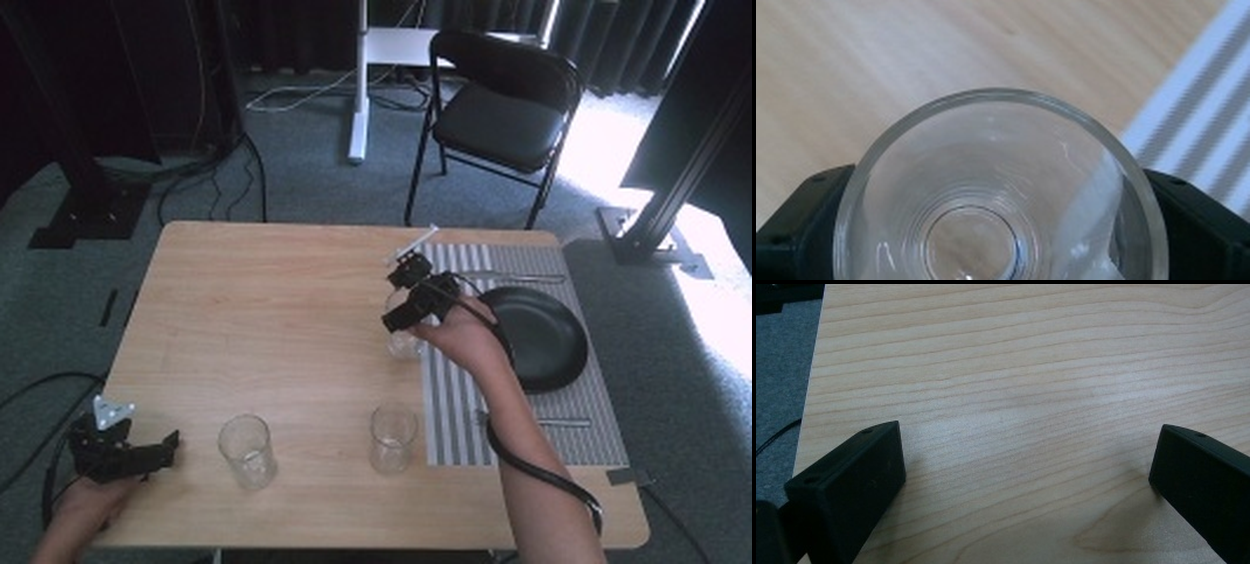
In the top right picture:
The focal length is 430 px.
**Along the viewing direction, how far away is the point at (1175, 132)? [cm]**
The camera is 27.5 centimetres from the point at (1175, 132).

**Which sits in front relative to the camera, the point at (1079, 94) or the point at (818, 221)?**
It's the point at (818, 221).

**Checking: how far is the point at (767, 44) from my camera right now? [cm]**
23.8 centimetres.

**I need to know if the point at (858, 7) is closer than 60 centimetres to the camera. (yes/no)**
yes

